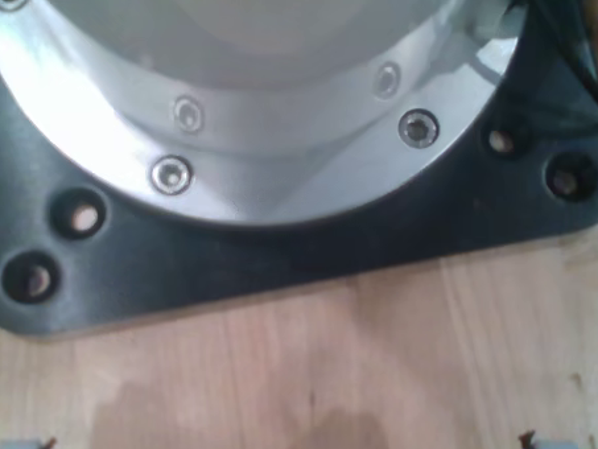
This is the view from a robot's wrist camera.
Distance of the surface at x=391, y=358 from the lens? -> Around 18.1 cm.
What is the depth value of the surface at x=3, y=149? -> Around 18.2 cm.
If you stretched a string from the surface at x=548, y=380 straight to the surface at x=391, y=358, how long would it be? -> Around 3.6 cm.
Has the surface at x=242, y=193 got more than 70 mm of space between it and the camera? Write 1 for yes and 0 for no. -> 1
